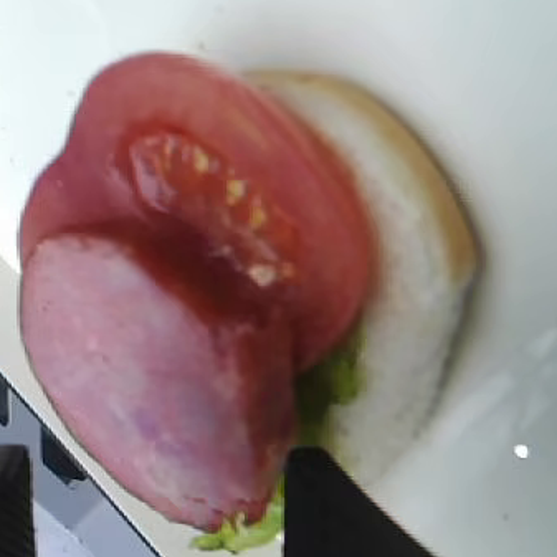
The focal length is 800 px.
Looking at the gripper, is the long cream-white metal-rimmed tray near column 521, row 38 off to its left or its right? right
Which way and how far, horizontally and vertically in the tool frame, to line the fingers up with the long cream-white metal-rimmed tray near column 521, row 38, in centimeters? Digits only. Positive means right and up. [5.1, 6.5]
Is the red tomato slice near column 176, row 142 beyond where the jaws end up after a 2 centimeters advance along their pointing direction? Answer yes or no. Yes.
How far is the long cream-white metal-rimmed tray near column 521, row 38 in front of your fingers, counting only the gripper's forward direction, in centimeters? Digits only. 2.1
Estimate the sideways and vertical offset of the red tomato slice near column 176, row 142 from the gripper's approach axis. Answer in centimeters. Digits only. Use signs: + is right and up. [0.3, 4.8]
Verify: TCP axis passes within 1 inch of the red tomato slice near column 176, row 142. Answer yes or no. No.
